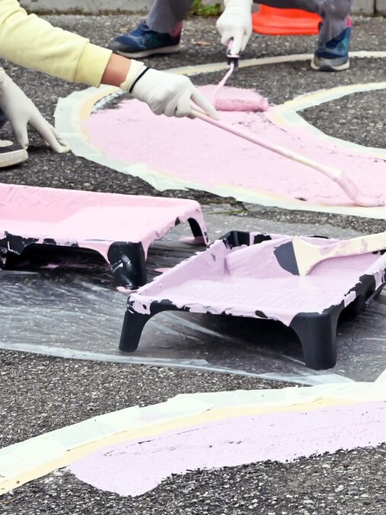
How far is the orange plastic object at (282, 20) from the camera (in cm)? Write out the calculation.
Edge pixels: (252, 18), (319, 27)
Real size ≈ 36.9 cm
Size in pixels = √((319 − 252)² + (27 − 18)²) = 68 px
Focal length ≈ 1780 px
Depth = focal length × real size / size in pixels = 1780 × 36.9 / 68 = 965.9 cm
